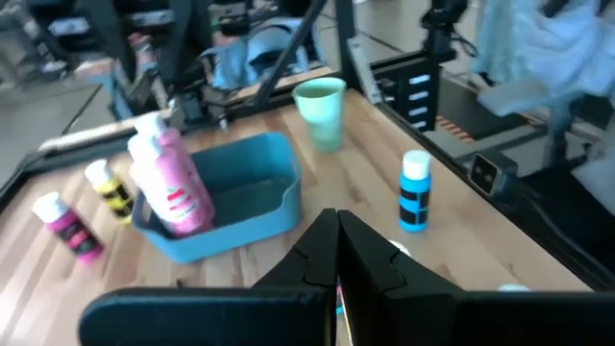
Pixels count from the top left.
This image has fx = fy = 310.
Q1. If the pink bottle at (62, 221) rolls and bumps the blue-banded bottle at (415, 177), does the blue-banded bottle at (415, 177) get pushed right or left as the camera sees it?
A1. right

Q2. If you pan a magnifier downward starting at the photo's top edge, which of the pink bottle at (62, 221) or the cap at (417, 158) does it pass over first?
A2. the cap

